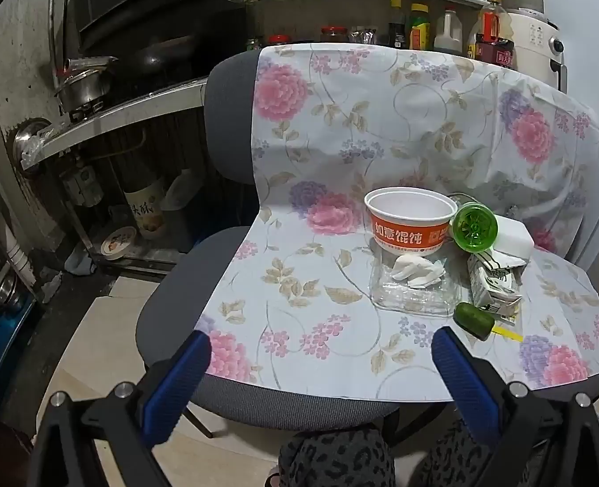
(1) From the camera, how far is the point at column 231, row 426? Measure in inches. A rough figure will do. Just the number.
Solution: 25
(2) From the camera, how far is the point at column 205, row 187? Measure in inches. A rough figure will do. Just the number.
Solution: 42
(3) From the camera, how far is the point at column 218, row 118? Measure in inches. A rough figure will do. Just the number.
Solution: 19
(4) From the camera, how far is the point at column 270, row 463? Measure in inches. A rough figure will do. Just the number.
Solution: 22
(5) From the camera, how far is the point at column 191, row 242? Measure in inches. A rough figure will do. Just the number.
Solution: 40
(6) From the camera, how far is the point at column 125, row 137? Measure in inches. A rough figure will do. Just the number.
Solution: 41
